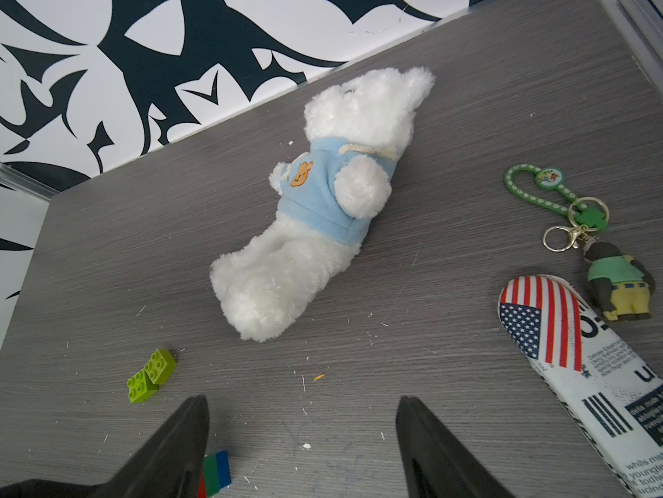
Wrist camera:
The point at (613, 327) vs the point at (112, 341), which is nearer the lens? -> The point at (613, 327).
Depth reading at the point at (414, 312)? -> 30.3 centimeters.
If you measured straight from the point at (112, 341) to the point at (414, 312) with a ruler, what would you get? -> 49.5 centimeters.
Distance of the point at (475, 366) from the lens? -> 27.0 centimeters.
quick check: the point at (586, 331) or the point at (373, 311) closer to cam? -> The point at (586, 331).
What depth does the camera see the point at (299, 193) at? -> 29.5 centimeters.
